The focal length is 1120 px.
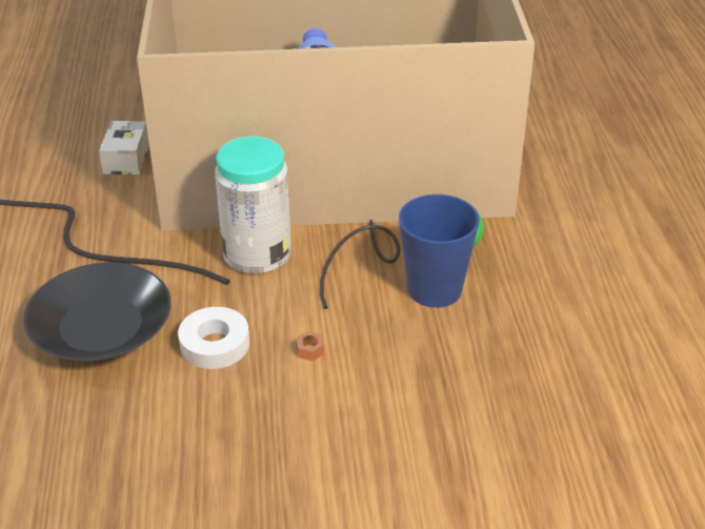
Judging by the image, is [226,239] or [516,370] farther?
[226,239]

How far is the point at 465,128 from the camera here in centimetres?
118.8

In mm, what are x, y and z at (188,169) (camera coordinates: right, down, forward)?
(-177, -102, 1200)

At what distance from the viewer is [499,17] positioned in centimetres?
127.8

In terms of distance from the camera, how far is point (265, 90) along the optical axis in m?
1.143

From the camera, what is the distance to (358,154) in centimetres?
120.0

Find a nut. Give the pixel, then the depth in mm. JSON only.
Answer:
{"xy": [307, 341], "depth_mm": 1105}

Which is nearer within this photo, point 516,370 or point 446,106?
point 516,370

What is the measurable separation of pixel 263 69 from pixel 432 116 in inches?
7.32

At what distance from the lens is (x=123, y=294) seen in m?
1.158

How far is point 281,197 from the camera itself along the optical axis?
1141 millimetres

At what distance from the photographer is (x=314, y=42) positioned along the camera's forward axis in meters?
1.321

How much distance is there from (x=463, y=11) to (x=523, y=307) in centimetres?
45.9

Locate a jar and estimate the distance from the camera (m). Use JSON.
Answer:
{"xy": [254, 204], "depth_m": 1.126}

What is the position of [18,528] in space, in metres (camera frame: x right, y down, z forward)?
(-0.282, 0.223, 0.939)

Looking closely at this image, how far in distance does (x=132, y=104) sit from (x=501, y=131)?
524mm

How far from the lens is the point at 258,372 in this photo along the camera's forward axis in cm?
108.0

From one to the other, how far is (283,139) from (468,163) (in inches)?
8.04
